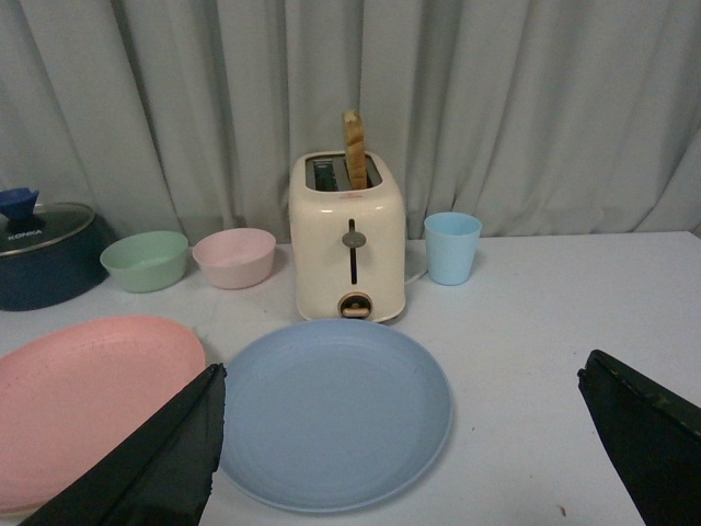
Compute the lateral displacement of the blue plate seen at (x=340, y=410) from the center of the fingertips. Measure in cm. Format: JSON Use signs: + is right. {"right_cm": -2}
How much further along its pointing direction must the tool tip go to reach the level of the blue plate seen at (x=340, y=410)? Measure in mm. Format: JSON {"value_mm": 219}
